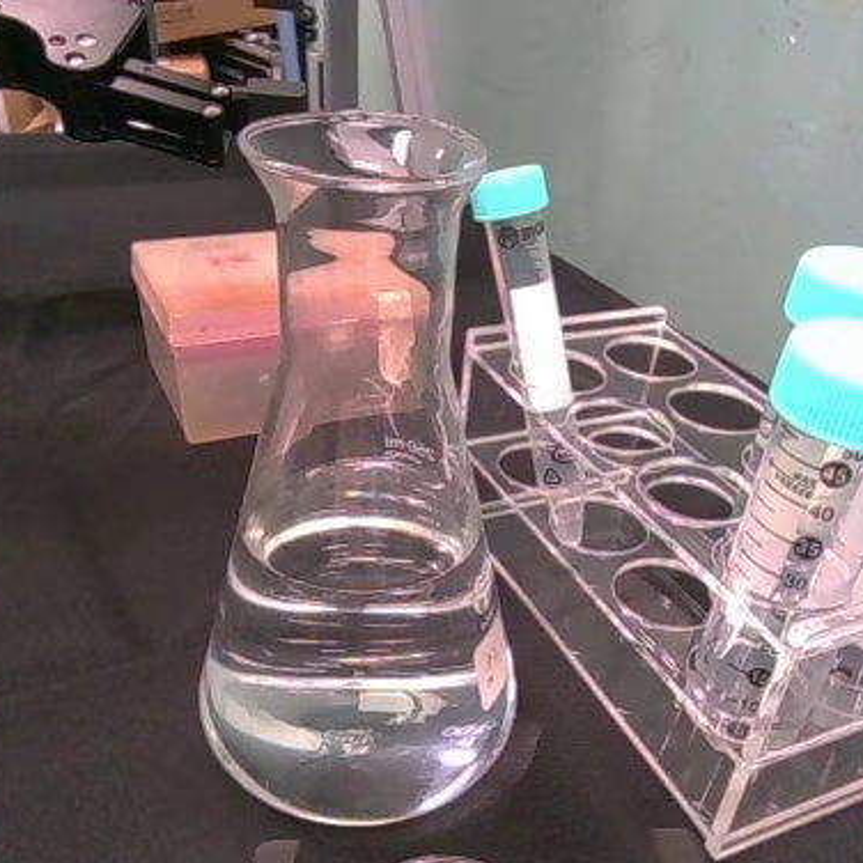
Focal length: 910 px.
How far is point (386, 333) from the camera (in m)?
0.17
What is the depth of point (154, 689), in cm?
25.6
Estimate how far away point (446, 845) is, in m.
0.22
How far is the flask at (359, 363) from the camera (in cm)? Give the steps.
Real size ≈ 16.0 cm
Opposite edges: (359, 111), (359, 827)
Size in pixels = 827 - 111 = 716 px
Depth = focal length * real size / size in pixels = 910 * 16.0 / 716 = 20.3 cm
